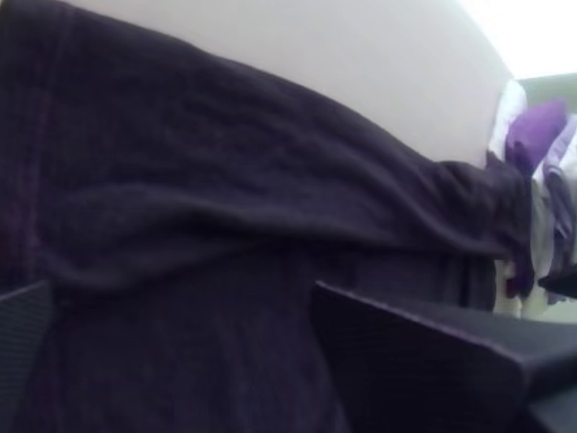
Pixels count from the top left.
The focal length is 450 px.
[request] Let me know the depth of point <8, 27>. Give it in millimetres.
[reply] 138 mm.
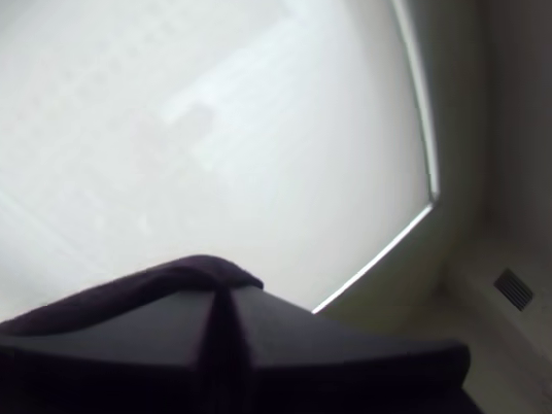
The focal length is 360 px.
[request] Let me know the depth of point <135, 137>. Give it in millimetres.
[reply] 642 mm.
